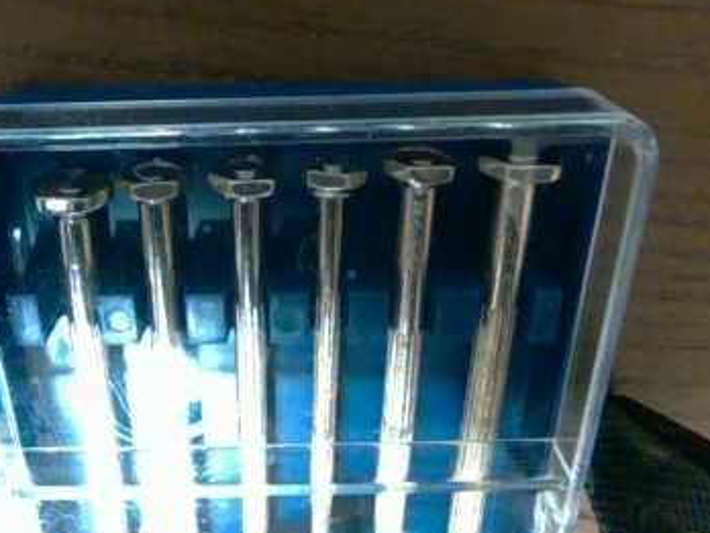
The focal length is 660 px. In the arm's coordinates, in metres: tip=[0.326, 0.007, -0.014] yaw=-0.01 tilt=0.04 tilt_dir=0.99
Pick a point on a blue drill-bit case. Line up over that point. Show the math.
Blue drill-bit case: at (178, 491)
Where the gripper would land: (259, 452)
Gap right in the image: about -0.011 m
Gap up in the image: about 0.001 m
Image right, in the arm's axes = (cos(yaw), sin(yaw)) = (cos(-0.01), sin(-0.01)) = (1.000, -0.010)
Image up, in the arm's axes = (-sin(yaw), cos(yaw)) = (0.010, 1.000)
Move = gap right * image right + gap up * image up = -0.011 * (1.000, -0.010) + 0.001 * (0.010, 1.000) = (-0.011, 0.001) m
Goal = tip + move = (0.326, 0.007) + (-0.011, 0.001) = (0.315, 0.008) m
Length of the move = sqrt((-0.011)^2 + 0.001^2) = 0.011 m
Lined up before the move (within 0.02 m)? 0.011 < 0.02, so yes
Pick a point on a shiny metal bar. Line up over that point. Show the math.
Shiny metal bar: at (519, 172)
Where the gripper would land: (259, 452)
Gap right in the image: about 0.027 m
Gap up in the image: about 0.045 m
Image right, in the arm's axes = (cos(yaw), sin(yaw)) = (cos(-0.01), sin(-0.01)) = (1.000, -0.010)
Image up, in the arm's axes = (-sin(yaw), cos(yaw)) = (0.010, 1.000)
Move = gap right * image right + gap up * image up = 0.027 * (1.000, -0.010) + 0.045 * (0.010, 1.000) = (0.027, 0.045) m
Goal = tip + move = (0.326, 0.007) + (0.027, 0.045) = (0.353, 0.052) m
Length of the move = sqrt(0.027^2 + 0.045^2) = 0.052 m
Lined up before the move (within 0.02 m)? 0.052 >= 0.02, so no
